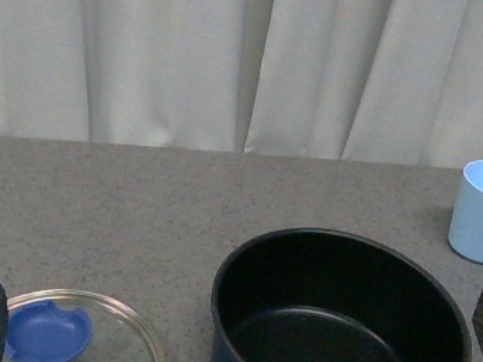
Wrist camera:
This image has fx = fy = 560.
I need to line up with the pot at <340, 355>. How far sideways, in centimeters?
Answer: right 11
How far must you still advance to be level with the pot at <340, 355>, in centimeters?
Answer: 24
